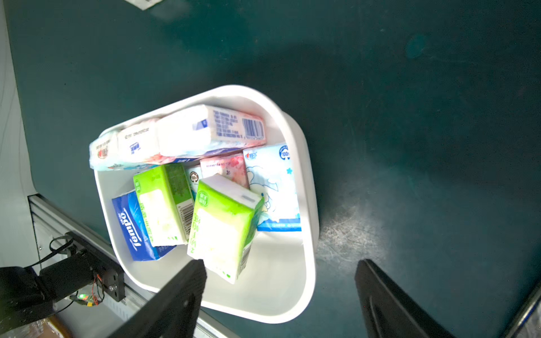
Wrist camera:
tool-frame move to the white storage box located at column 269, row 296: left by 0.01 m, down by 0.07 m, forward by 0.03 m
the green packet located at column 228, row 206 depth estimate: 0.15 m
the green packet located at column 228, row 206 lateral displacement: left by 0.04 m
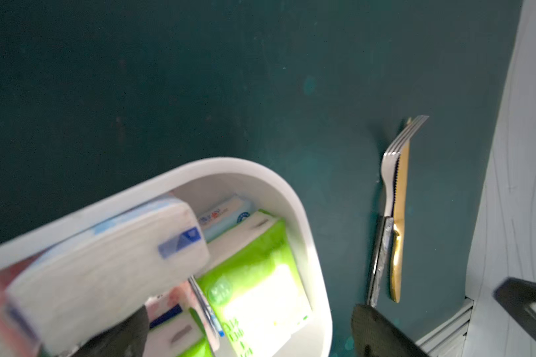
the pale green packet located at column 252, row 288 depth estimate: 0.11 m
